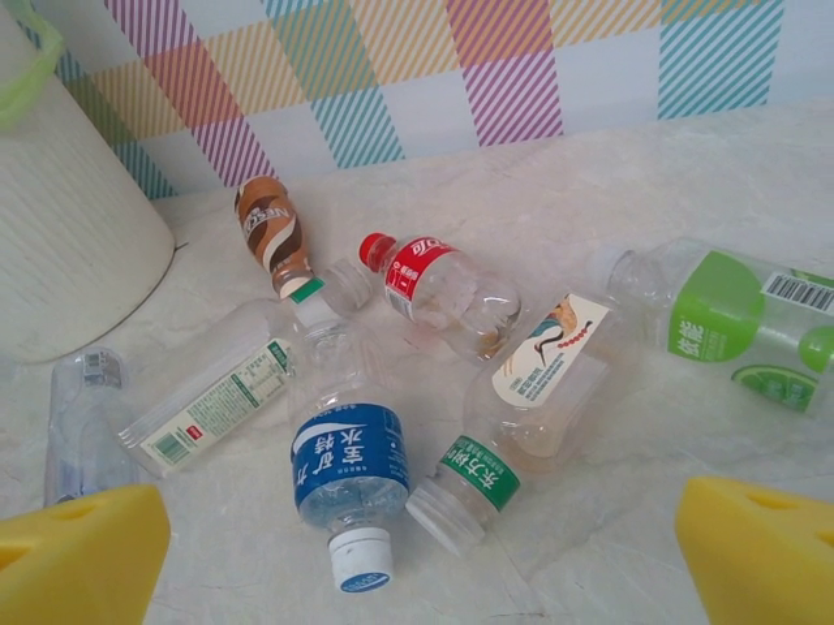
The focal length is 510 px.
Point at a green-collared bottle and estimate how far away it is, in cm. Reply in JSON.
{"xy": [534, 391], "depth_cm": 25.9}
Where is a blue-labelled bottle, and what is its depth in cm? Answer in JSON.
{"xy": [349, 469], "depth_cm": 26.2}
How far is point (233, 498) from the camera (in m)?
0.345
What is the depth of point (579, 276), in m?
0.377
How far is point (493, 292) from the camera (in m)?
0.313
